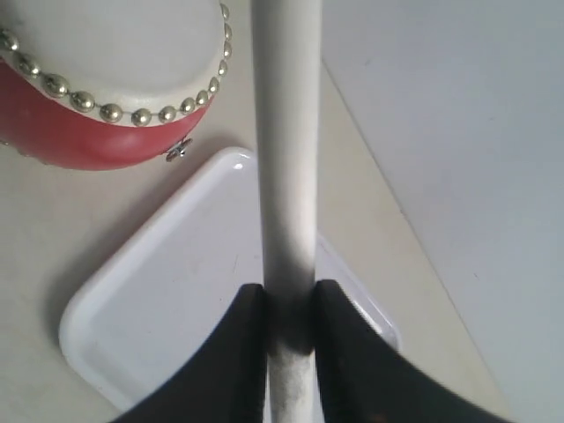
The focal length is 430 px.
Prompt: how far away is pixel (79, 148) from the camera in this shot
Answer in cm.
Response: 22.3 centimeters.

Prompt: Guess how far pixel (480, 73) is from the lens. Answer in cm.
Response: 35.6 centimeters.

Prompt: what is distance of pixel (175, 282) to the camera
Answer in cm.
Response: 30.4 centimeters.

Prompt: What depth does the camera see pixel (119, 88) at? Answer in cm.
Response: 20.0 centimeters.

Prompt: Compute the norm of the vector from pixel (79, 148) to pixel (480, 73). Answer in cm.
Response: 30.6 centimeters.

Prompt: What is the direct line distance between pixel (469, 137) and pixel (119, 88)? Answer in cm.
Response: 30.8 centimeters.

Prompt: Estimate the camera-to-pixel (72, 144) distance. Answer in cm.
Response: 21.9 centimeters.

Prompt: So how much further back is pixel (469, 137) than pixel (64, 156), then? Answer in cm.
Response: 15.8 centimeters.

